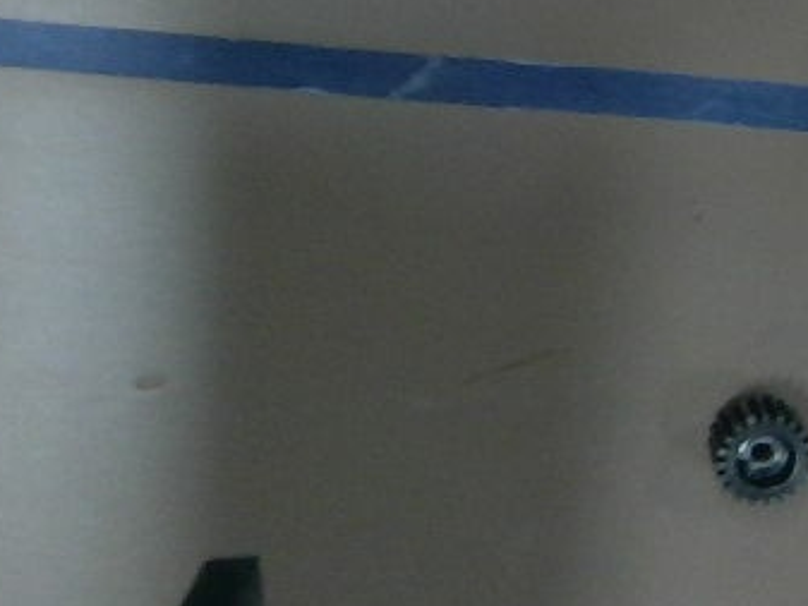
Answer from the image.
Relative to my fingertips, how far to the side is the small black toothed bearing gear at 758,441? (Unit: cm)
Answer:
Right by 4.3 cm.
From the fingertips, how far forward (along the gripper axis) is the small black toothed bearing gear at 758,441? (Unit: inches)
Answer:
~3.4 in.
